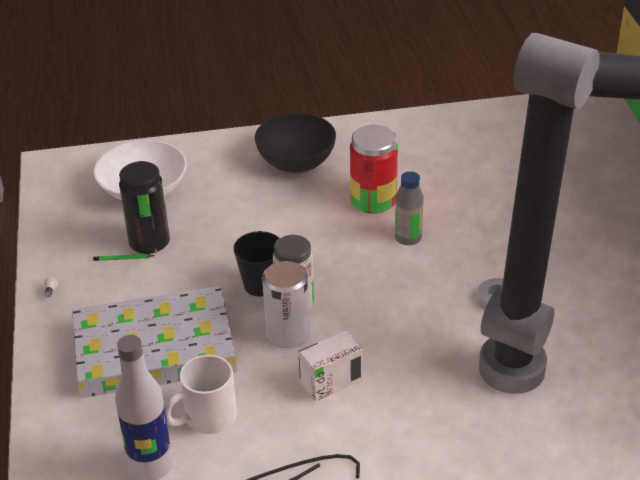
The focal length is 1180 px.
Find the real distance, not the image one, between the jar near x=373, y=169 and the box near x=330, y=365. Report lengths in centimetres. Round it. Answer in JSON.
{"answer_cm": 41}

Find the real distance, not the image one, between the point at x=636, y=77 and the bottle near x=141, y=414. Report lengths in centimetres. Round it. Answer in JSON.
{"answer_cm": 75}

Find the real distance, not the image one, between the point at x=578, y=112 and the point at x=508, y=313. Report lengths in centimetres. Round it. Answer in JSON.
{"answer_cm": 73}

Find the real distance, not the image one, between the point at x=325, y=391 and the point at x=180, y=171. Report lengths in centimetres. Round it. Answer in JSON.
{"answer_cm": 56}

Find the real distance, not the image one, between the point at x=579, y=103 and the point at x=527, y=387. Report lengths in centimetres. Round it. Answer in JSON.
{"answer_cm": 46}

